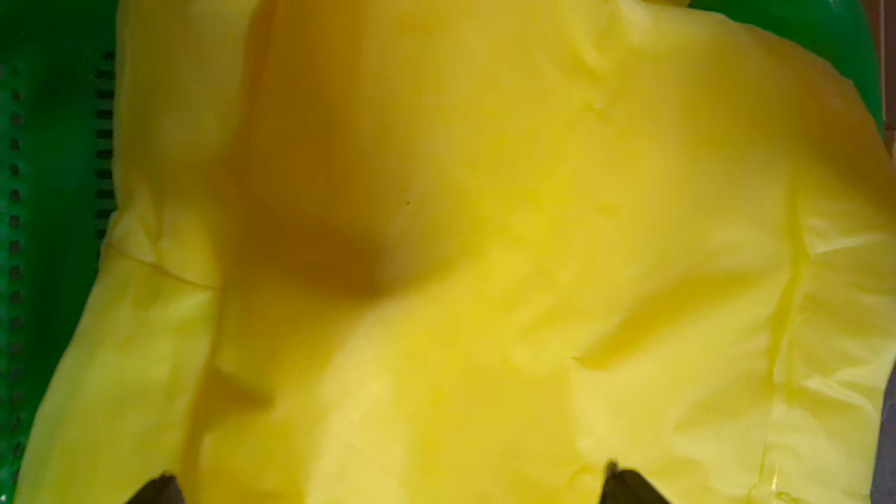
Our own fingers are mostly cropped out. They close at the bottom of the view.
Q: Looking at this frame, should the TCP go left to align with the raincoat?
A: no
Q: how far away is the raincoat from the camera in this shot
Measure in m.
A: approximately 0.141 meters
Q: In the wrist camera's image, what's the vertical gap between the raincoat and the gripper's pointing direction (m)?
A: up by 0.019 meters
